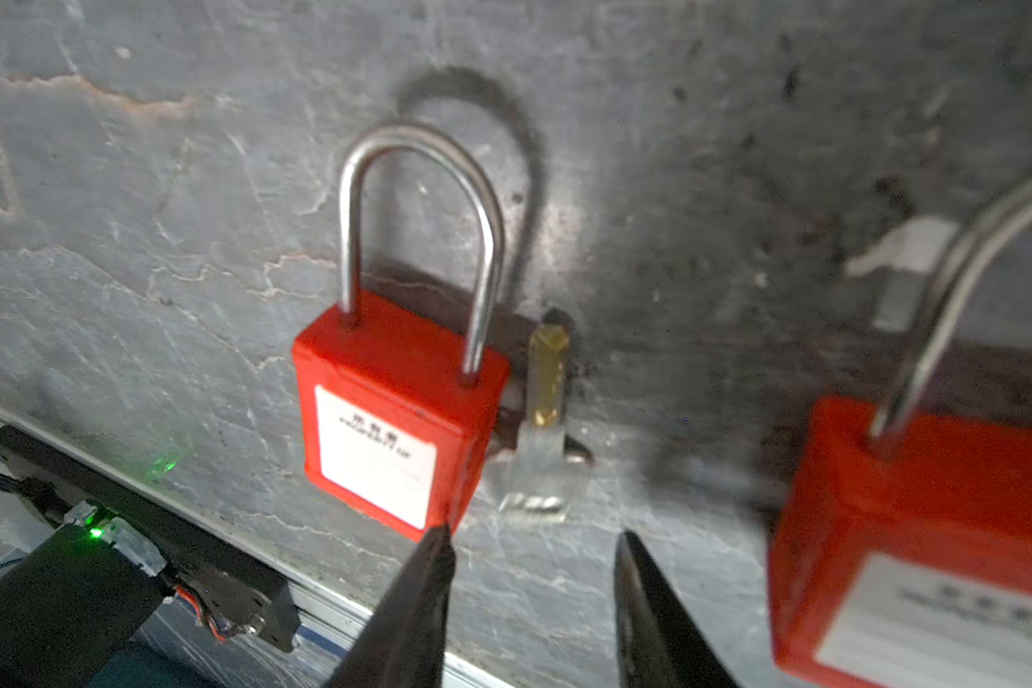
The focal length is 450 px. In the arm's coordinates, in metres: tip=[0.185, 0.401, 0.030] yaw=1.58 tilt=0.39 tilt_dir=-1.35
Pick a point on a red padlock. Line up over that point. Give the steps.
Red padlock: pixel (400, 385)
Going straight down, the gripper lands at: (543, 507)
Gap right in the image ≈ -0.025 m
Gap up in the image ≈ 0.035 m
Image right, in the arm's axes = (cos(yaw), sin(yaw)) = (cos(1.58), sin(1.58)) = (-0.009, 1.000)
Image up, in the arm's axes = (-sin(yaw), cos(yaw)) = (-1.000, -0.009)
Move = gap right * image right + gap up * image up = -0.025 * (-0.009, 1.000) + 0.035 * (-1.000, -0.009) = (-0.035, -0.025) m
New position = tip + move = (0.185, 0.401) + (-0.035, -0.025) = (0.150, 0.376) m
Distance to move = sqrt((-0.035)^2 + (-0.025)^2) = 0.043 m
Lined up before the move (within 0.02 m)? 0.043 >= 0.02, so no
